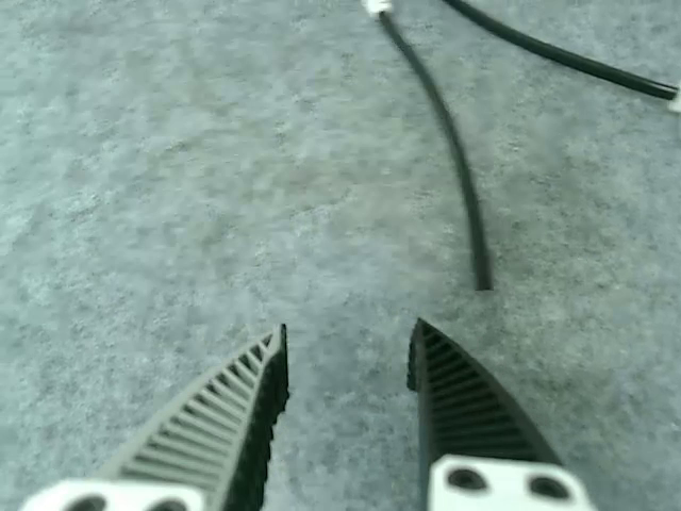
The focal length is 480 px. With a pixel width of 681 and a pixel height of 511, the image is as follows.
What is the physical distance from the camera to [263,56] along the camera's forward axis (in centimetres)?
20.7

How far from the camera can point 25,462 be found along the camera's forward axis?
15.7cm

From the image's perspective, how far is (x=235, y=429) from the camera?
3.50 inches

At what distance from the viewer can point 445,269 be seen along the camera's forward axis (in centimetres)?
17.0

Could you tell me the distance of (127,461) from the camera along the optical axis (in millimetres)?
81

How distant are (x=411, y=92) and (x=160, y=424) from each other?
0.158 m

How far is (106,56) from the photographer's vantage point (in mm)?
214

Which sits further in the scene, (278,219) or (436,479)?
(278,219)

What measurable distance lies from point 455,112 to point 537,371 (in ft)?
0.336

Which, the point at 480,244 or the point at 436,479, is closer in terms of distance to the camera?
the point at 436,479

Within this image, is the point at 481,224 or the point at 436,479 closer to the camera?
the point at 436,479

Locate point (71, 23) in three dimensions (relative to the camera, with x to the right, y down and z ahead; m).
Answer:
(-0.124, -0.108, 0.223)

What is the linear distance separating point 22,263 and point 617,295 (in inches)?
8.42

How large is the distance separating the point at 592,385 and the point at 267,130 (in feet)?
0.488

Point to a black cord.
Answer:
(480, 279)

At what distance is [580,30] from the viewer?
202 millimetres

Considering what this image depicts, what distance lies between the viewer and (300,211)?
0.181 m

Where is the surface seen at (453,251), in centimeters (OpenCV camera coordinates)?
(4.1, -0.1, 17.2)
